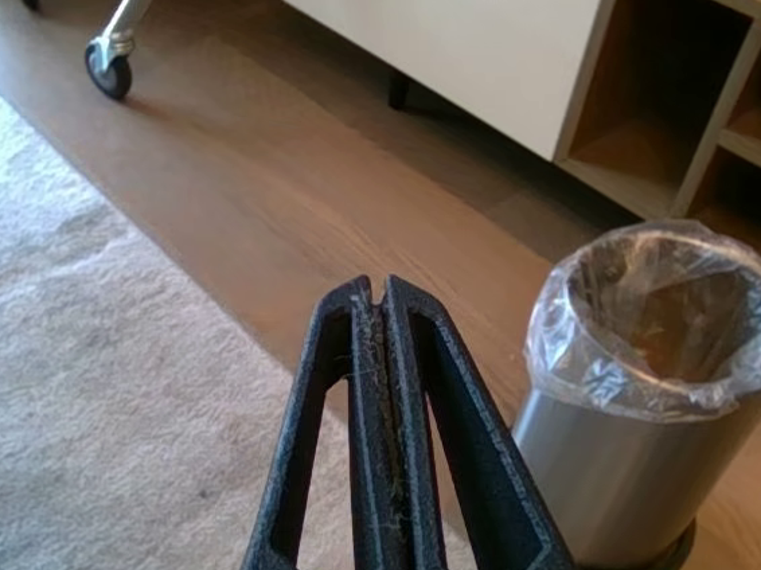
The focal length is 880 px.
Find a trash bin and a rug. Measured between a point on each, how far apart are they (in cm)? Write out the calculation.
Trash bin: at (674, 330), depth ≈ 83.1 cm
Rug: at (113, 393), depth ≈ 105.2 cm
Gap across the image ≈ 58.3 cm
Depth gap = 105.2 − 83.1 = 22.1 cm
Total distance = √(gap across the image² + depth gap²) = √(58.3² + 22.1²) = 62.3 cm
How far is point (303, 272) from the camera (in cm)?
122.4
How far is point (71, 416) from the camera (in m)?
1.027
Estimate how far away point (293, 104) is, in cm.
151.5
